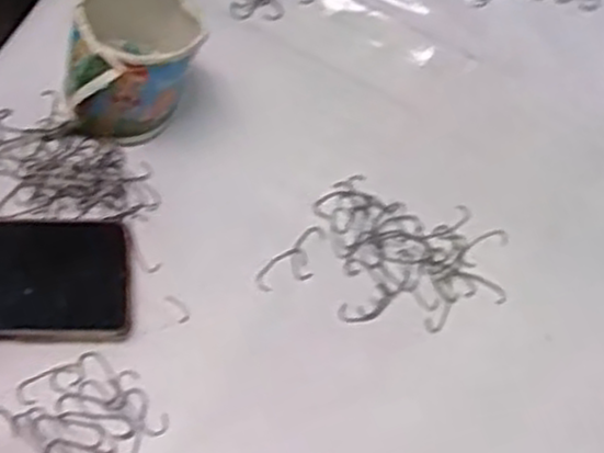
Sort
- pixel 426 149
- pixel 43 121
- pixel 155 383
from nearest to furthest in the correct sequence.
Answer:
pixel 155 383 < pixel 43 121 < pixel 426 149

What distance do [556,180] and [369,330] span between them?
183 millimetres

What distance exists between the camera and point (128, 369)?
501mm

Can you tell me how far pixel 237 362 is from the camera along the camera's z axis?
52.0cm

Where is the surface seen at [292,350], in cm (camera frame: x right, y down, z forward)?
(-0.7, 7.8, 53.2)

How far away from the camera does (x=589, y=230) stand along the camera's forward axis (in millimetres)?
619

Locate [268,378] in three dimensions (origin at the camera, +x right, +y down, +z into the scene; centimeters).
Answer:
(-2.2, 9.4, 52.0)

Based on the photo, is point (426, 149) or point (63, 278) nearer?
point (63, 278)

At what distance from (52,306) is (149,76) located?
0.513 ft

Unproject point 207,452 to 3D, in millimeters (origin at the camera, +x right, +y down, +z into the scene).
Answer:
(-56, 135, 493)

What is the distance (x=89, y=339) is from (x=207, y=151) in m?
0.157

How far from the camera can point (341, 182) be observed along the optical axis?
0.590 meters

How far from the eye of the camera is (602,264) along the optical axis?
60.9 cm

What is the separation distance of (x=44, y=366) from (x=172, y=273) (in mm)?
102

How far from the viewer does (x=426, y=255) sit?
0.582 m

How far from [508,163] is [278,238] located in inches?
6.95

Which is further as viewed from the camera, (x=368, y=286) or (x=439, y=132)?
(x=439, y=132)

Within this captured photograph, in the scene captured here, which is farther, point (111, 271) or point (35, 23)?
point (35, 23)

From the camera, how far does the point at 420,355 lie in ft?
1.808

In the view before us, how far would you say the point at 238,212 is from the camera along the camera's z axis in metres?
0.565

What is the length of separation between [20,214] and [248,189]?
15.4 cm

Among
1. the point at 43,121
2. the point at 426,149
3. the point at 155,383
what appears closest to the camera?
the point at 155,383

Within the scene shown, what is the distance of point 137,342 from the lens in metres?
0.509
